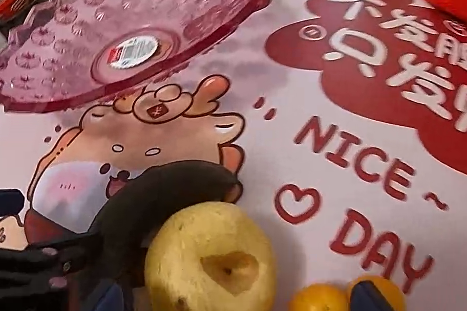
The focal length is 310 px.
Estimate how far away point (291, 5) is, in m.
0.310
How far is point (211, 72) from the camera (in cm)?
26.5
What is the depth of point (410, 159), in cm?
20.9
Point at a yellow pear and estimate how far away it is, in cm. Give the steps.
Pixel: (210, 263)
Edges: (148, 291), (274, 257)
Span in pixels = sqrt((274 - 148)**2 + (291 - 257)**2) = 131 px
True span ~ 6.1 cm
Distance from the camera = focal length * true span / span in pixels = 310 * 6.1 / 131 = 14.4 cm
